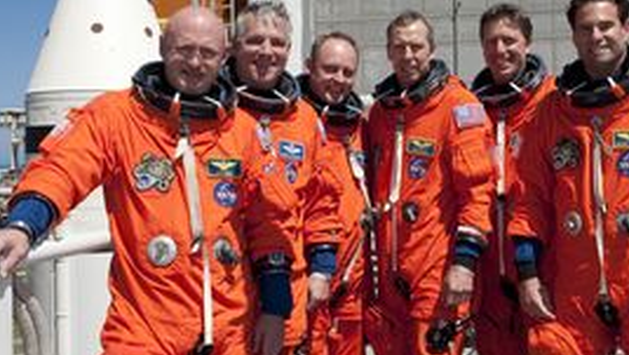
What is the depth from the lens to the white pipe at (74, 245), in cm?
259.3
